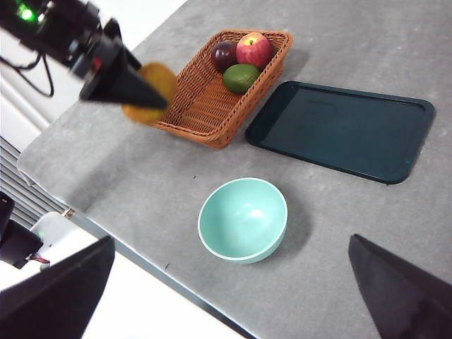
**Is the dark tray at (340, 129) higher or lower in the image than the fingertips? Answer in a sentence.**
In the image, the dark tray at (340, 129) appears higher than the fingertips.

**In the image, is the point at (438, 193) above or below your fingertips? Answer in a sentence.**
In the image, the point at (438, 193) is above the fingertips.

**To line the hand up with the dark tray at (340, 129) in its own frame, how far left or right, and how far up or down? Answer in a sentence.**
To center the dark tray at (340, 129) on the tool axis, the gripper moves 17.4 cm right and 5.4 cm down.

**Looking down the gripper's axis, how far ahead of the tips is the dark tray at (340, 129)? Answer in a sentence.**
Moving straight along its axis, the tool tip reaches the level of the dark tray at (340, 129) after 39.4 cm.

